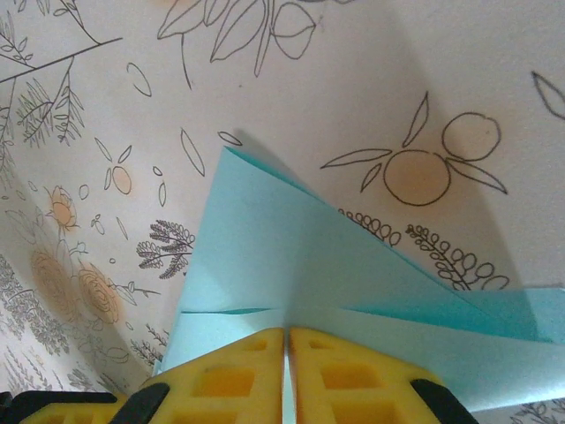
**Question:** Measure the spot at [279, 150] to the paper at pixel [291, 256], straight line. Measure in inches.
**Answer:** 1

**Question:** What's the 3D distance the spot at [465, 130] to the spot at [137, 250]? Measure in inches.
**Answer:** 4

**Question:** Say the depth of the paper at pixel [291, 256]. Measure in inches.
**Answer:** 3

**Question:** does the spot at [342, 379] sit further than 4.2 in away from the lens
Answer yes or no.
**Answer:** No

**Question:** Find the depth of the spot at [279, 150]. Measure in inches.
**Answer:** 3

